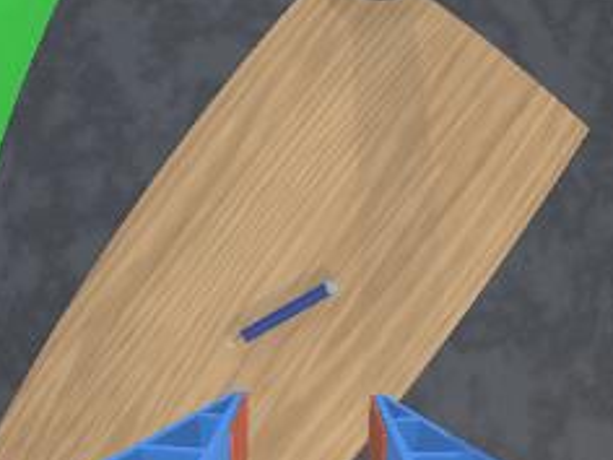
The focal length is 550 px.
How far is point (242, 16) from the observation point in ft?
1.31

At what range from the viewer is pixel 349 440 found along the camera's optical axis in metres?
0.39

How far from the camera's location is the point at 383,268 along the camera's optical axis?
39.3cm

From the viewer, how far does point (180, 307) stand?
0.39 metres

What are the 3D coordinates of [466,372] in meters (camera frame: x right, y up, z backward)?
(0.122, -0.108, -0.395)

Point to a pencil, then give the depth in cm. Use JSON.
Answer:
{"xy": [287, 313], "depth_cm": 38.2}

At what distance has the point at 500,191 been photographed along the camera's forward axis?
39.6 cm

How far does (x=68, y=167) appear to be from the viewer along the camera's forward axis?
0.39 meters

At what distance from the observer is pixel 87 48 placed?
397mm

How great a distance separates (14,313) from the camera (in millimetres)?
390
